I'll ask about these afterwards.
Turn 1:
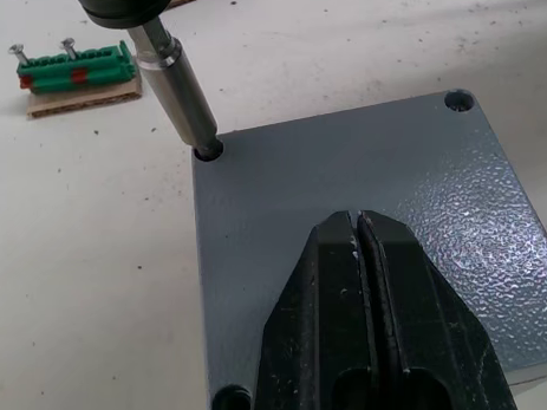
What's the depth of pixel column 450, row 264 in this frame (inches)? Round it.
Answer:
Around 4 in.
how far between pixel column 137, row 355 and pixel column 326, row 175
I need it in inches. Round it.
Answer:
About 3 in apart.
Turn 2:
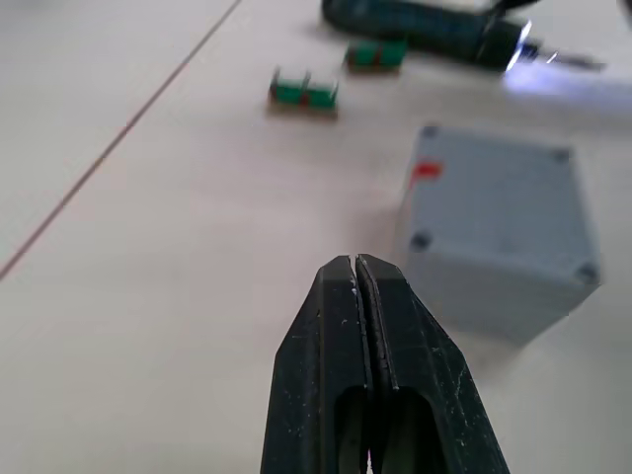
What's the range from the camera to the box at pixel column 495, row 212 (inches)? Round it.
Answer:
Maybe 6 in.
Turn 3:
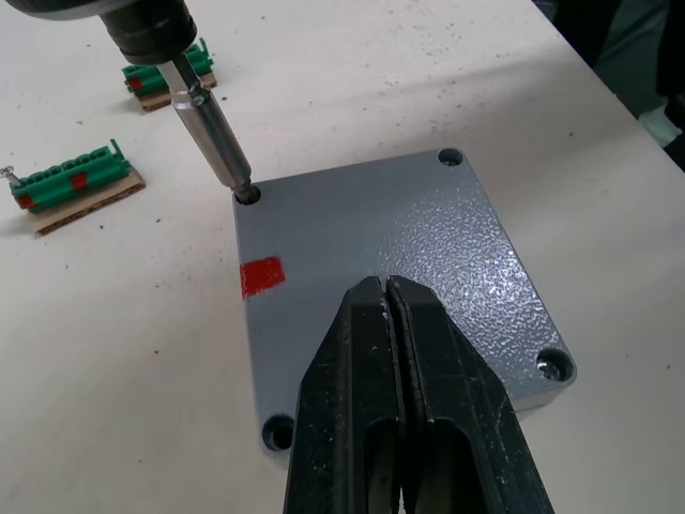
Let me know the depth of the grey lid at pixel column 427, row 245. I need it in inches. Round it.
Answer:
Somewhere near 4 in.
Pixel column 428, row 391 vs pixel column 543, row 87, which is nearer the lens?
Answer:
Pixel column 428, row 391 is closest.
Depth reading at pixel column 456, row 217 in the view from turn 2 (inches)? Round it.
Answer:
Close to 6 in.
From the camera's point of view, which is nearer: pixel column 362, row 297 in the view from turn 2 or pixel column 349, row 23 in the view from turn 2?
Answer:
Pixel column 362, row 297 in the view from turn 2, by the look of it.
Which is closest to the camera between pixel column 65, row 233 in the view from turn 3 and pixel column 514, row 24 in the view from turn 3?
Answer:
Pixel column 65, row 233 in the view from turn 3, I think.
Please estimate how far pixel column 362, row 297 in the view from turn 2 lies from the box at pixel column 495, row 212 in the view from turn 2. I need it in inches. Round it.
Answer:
My estimate is 4 in.
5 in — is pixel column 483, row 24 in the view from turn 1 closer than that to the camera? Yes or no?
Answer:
No
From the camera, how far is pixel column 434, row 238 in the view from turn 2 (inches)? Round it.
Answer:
6 in from the camera.
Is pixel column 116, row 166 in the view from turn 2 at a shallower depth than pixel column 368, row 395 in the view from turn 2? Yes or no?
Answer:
No
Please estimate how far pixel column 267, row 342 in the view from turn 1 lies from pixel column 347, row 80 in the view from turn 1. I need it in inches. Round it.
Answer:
It comes to 6 in.
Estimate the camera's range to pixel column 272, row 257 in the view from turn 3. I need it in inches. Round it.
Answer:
Its depth is about 4 in.
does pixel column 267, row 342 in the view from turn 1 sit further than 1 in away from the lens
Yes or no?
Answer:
Yes
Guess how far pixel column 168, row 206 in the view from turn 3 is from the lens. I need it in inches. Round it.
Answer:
About 8 in.
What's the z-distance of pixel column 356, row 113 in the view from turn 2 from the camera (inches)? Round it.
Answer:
I'd say 11 in.
